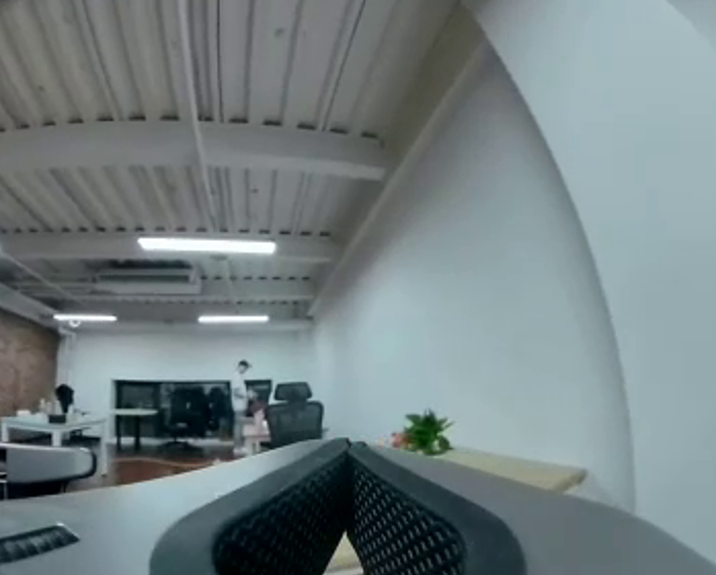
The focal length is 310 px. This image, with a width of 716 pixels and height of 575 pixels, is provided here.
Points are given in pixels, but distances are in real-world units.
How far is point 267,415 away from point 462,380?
6.640ft

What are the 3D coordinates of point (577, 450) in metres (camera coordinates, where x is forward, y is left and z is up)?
(1.130, -0.987, -0.722)

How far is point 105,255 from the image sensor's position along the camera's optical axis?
369.5 cm

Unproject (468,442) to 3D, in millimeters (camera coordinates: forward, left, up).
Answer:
(1892, -750, -1035)

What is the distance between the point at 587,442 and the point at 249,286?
5.899 meters

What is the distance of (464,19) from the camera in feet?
5.401

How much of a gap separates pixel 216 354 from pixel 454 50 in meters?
6.283

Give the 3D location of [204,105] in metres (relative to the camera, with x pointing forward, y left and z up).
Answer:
(2.265, 1.313, 1.579)

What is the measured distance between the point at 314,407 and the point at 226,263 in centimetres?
301.0

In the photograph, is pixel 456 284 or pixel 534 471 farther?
pixel 456 284

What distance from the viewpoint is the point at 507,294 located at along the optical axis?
5.382 ft

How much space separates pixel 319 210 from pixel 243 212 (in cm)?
102.0

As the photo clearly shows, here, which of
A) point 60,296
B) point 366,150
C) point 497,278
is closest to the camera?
point 497,278

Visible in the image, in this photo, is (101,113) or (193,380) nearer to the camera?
(101,113)

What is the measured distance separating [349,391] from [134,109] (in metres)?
4.197

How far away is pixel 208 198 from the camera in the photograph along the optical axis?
2.740 metres

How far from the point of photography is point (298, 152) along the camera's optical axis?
256.6 cm

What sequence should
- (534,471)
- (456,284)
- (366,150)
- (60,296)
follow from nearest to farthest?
(534,471)
(456,284)
(366,150)
(60,296)

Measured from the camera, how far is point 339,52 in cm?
198.8

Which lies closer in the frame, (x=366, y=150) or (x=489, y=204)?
(x=489, y=204)

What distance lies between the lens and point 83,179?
2.660m

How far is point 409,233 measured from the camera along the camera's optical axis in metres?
2.714

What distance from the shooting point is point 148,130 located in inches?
86.32
